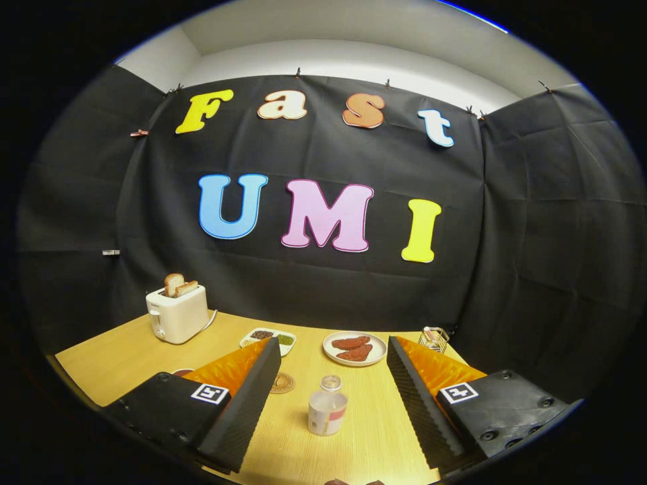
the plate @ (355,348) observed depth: 23.5 inches
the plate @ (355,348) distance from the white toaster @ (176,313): 21.8 inches
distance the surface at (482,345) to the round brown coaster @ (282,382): 36.3 inches
